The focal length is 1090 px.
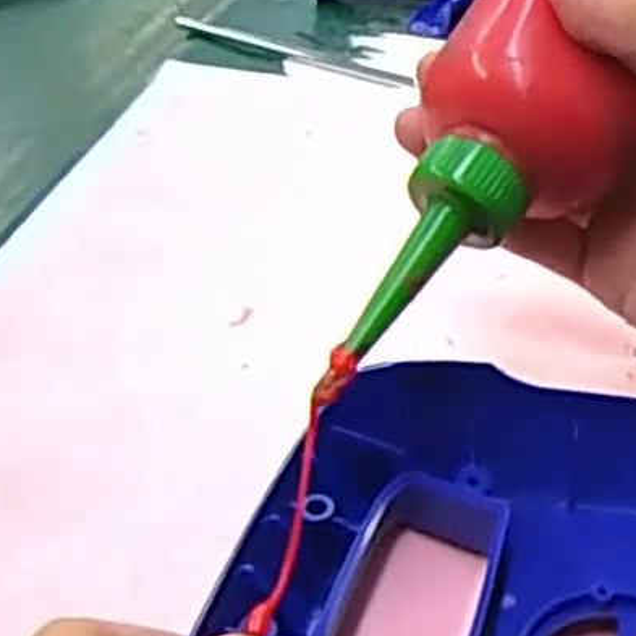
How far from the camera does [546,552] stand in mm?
321

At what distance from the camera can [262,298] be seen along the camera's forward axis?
406 millimetres

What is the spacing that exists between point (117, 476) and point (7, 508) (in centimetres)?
3.2

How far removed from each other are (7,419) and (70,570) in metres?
0.057

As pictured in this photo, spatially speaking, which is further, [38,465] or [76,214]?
[76,214]

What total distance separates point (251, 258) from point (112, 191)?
3.09 inches

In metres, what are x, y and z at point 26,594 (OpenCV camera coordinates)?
(-0.078, 0.075, 0.308)

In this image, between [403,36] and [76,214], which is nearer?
[76,214]

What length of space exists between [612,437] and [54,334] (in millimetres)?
190

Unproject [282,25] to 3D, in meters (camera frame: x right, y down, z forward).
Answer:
(-0.020, -0.167, 0.617)

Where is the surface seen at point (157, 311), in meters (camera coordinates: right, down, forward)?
(-0.057, -0.003, 0.398)

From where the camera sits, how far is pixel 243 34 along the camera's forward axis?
0.597m

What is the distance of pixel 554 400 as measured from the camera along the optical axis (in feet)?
1.024

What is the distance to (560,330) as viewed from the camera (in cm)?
38.8

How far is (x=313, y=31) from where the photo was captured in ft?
2.004

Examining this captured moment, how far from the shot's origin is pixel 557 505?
32.1cm

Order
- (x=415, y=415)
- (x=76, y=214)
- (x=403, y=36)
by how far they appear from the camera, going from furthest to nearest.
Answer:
(x=403, y=36)
(x=76, y=214)
(x=415, y=415)

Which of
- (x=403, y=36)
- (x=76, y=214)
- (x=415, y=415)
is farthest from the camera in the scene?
(x=403, y=36)

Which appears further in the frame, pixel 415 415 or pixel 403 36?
pixel 403 36

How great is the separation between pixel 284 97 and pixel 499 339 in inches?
8.13

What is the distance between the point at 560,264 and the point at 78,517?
0.158 meters

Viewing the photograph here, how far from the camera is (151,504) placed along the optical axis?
329 millimetres

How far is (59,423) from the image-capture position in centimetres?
34.5
